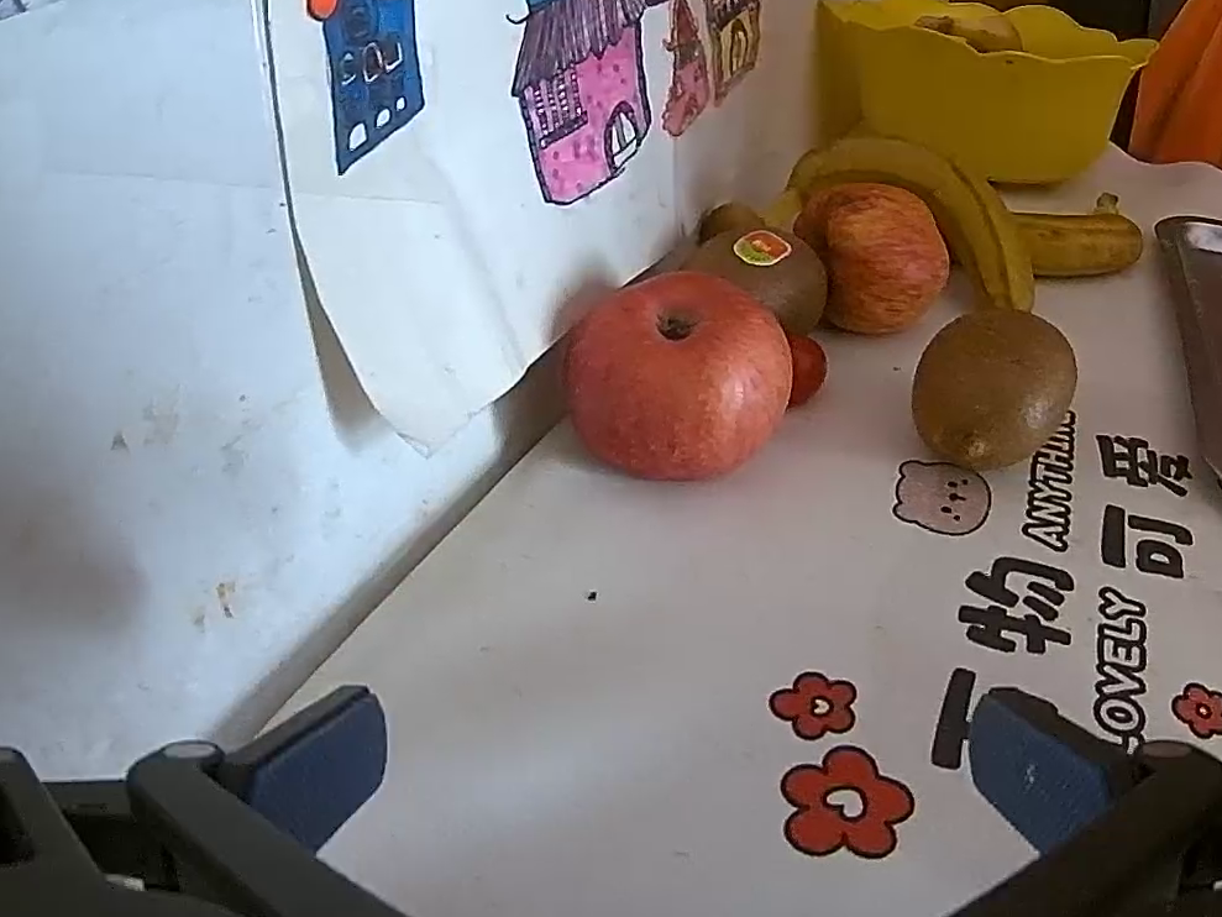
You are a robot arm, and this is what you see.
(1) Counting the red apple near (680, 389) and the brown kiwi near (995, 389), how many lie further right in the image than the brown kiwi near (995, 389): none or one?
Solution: None
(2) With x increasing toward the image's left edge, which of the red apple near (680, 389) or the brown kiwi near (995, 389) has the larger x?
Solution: The red apple
